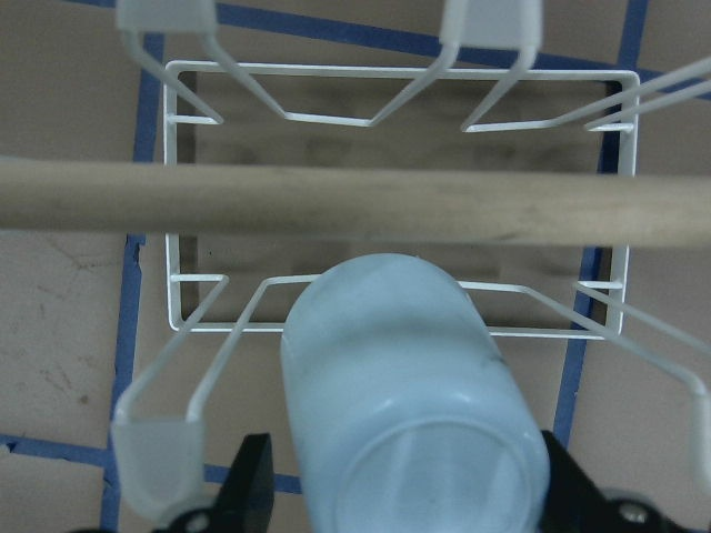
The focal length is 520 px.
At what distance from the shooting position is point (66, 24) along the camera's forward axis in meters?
0.26

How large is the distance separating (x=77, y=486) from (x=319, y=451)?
237 mm

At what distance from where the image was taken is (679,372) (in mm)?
277

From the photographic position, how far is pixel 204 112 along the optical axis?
0.26 meters

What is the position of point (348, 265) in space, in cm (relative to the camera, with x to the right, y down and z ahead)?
(-0.3, 0.0, 17.8)

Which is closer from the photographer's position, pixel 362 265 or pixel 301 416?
pixel 301 416

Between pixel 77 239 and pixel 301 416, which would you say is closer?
pixel 301 416

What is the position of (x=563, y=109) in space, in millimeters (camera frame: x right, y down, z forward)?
(104, -79, 261)

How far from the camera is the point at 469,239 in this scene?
95 millimetres

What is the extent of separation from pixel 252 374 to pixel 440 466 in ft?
0.60

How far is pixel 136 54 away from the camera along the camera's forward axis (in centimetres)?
25.8

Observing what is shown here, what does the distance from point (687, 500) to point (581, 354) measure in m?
0.10

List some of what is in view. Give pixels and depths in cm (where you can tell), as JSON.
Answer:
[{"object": "white wire rack", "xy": [400, 73]}, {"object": "wooden dowel", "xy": [356, 205], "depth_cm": 9.2}, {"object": "light-blue IKEA cup", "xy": [411, 389], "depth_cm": 11.1}]

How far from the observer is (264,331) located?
269 mm

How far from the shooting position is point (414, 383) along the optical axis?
112 millimetres

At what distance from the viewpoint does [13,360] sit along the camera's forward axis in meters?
0.28

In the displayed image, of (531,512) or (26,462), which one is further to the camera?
(26,462)

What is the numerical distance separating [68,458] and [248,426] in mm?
101
